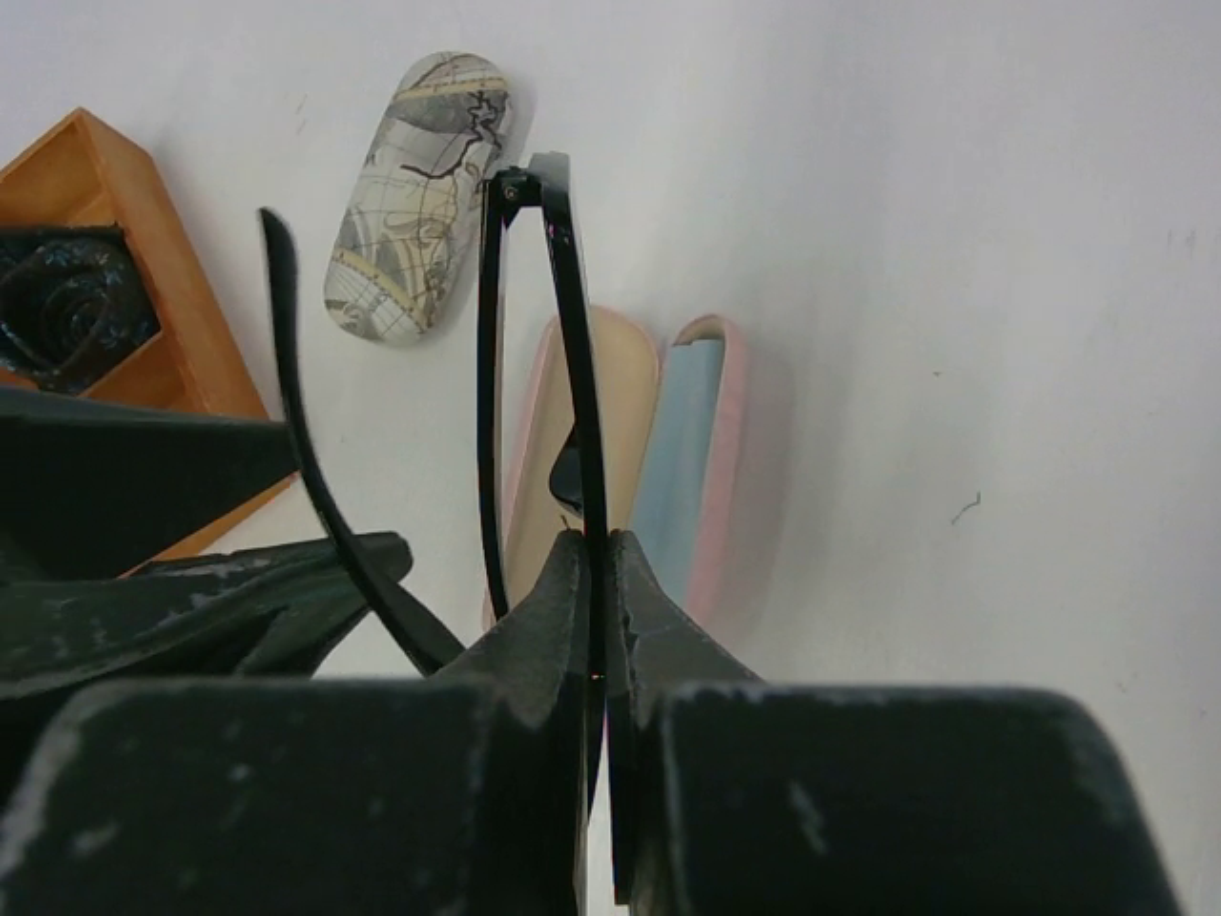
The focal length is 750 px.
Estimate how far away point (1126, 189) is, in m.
0.311
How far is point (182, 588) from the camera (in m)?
0.117
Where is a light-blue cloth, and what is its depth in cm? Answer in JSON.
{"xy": [668, 495], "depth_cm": 32.1}
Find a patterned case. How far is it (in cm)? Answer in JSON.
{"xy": [409, 224], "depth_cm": 36.4}
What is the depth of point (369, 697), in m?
0.034
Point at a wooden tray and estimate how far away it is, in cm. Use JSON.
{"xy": [82, 176], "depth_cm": 45.1}
